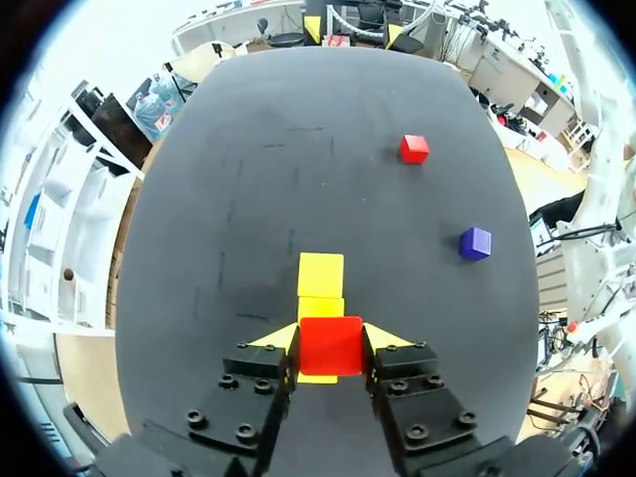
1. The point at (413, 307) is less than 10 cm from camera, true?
no
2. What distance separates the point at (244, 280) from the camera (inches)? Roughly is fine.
9 in
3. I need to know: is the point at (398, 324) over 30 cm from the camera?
no
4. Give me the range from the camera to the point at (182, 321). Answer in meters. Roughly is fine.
0.23 m
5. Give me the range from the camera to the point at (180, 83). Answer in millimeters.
1081 mm
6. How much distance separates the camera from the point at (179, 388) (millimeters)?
195 mm
